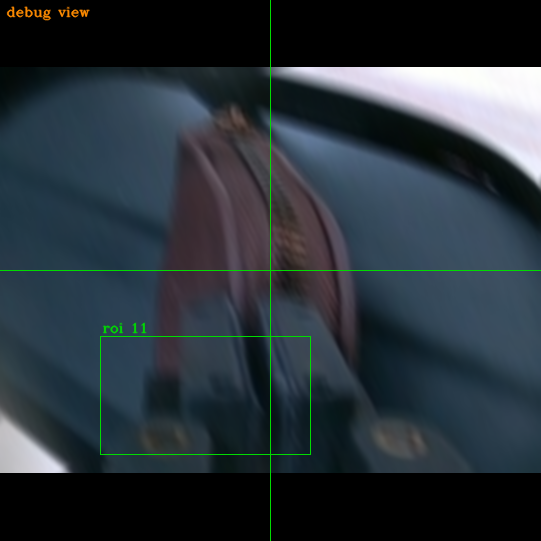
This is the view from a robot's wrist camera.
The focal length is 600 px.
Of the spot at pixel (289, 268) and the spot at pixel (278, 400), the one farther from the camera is the spot at pixel (289, 268).
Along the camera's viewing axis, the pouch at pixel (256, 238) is 12.8 centimeters out.
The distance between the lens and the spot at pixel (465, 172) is 19.8 centimeters.
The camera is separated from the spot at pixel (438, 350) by 18.9 centimeters.
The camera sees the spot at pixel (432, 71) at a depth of 21.4 centimeters.
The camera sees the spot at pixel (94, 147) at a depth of 25.8 centimeters.
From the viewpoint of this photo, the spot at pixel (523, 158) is 19.7 centimeters away.
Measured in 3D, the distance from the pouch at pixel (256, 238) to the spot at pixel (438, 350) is 8.7 centimeters.
